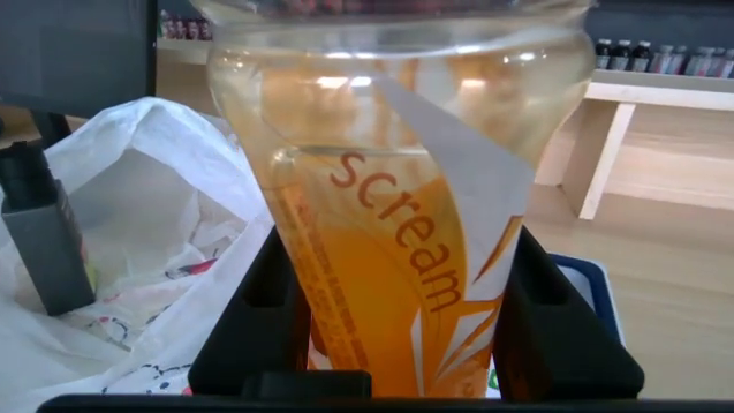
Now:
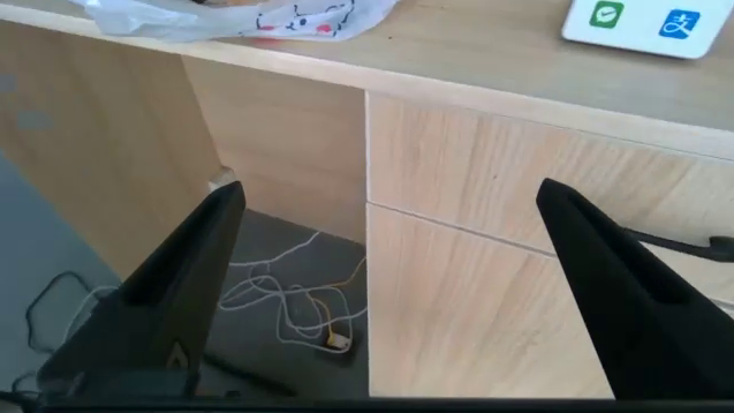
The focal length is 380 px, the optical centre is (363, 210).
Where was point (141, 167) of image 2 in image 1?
hidden
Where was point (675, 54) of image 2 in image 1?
out of view
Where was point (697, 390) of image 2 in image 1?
on the gripper
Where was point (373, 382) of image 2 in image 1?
out of view
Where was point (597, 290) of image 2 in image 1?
on the gripper
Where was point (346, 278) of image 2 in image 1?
out of view
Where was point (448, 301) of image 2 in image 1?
out of view
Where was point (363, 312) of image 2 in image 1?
out of view
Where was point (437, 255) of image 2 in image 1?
out of view
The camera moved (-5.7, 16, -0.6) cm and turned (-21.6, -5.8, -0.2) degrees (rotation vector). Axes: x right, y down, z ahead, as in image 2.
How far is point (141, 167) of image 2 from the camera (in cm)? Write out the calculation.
In image 1: hidden, so can't triangulate
Depth by eye ≈ 105.2 cm
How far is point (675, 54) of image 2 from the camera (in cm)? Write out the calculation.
In image 1: out of view, so can't triangulate
Depth by eye ≈ 27.1 cm
